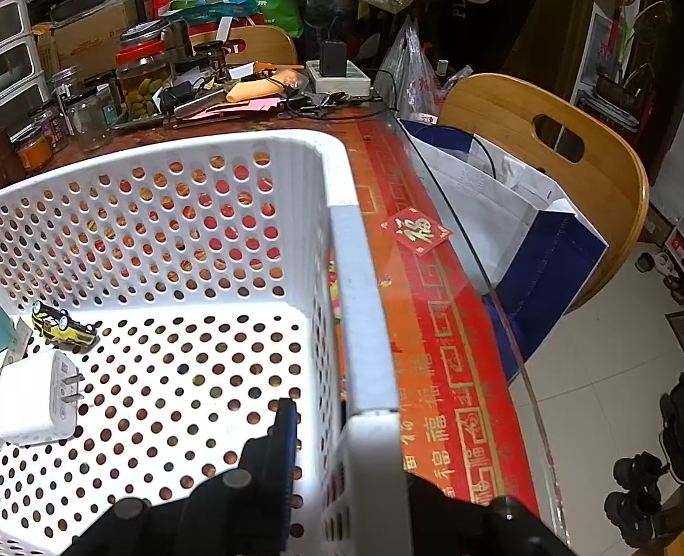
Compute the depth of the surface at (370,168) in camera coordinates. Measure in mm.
Roughly 397 mm.
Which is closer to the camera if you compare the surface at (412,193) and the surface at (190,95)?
The surface at (412,193).
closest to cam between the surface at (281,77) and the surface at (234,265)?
The surface at (234,265).
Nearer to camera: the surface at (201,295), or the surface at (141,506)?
The surface at (141,506).
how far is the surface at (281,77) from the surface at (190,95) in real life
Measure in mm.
Roughly 151 mm.
